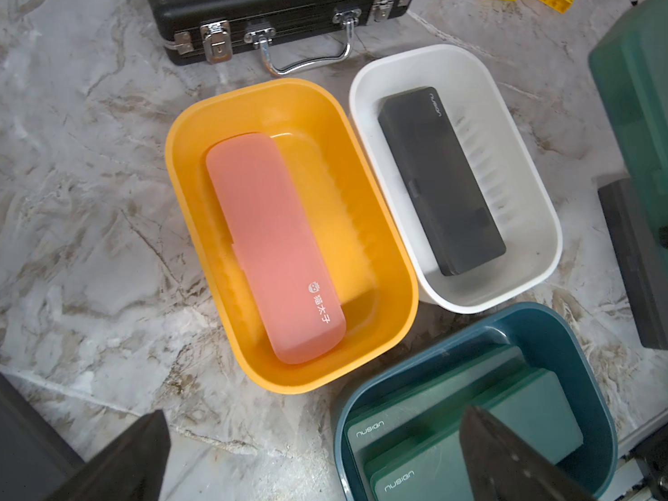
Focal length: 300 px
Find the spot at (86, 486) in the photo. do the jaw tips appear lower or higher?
Higher

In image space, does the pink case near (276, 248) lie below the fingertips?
No

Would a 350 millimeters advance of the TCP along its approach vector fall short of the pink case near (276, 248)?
No

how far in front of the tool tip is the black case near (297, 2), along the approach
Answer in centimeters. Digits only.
32.0

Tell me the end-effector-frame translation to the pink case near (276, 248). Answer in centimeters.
left: 3.7, down: 3.8, forward: 19.9

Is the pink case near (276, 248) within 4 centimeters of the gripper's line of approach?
No

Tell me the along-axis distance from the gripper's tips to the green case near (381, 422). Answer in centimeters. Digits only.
11.7

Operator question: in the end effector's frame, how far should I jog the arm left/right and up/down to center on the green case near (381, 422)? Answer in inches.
right: 2.3, down: 6.3

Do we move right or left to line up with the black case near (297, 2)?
left

